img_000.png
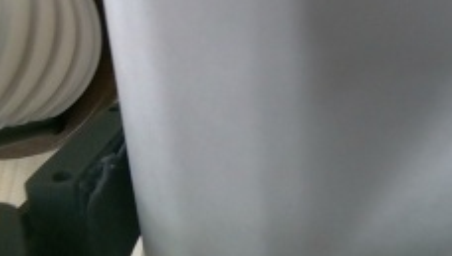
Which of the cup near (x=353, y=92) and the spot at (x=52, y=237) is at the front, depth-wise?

the cup near (x=353, y=92)

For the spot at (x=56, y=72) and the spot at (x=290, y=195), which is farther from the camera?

the spot at (x=56, y=72)

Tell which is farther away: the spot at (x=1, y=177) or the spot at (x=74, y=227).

the spot at (x=1, y=177)

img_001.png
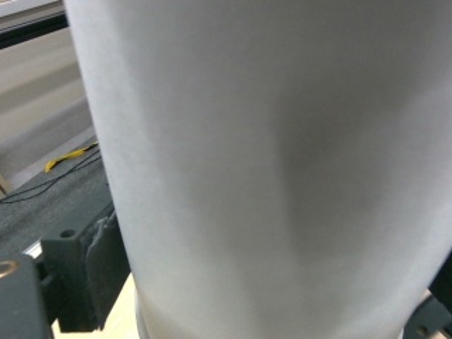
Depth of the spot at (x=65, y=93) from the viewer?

60.6 in

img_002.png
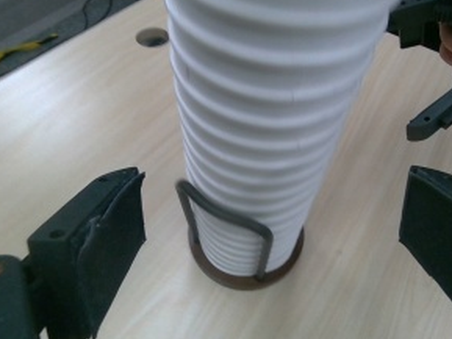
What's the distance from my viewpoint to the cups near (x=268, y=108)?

5.3 in

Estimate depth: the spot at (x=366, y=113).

17.0 in

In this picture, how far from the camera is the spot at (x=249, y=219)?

8.1 in

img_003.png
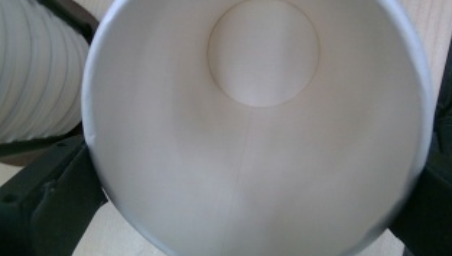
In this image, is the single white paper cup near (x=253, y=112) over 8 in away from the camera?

no

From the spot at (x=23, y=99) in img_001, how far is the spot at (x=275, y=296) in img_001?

63.2 in

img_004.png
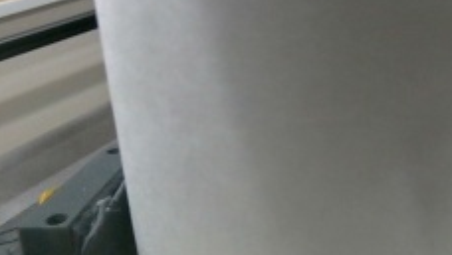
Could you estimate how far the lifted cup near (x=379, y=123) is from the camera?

1.6 in

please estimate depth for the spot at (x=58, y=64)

62.2 in

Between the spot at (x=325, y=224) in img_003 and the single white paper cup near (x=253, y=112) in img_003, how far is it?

2.4 in

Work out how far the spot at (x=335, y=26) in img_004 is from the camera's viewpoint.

1.5 in

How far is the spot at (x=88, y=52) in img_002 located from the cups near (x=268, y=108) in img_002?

16.5 in

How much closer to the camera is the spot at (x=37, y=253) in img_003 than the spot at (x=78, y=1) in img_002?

63.7 in

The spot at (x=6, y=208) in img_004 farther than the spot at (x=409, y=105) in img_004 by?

61.8 in

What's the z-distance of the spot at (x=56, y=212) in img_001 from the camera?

52.1 in

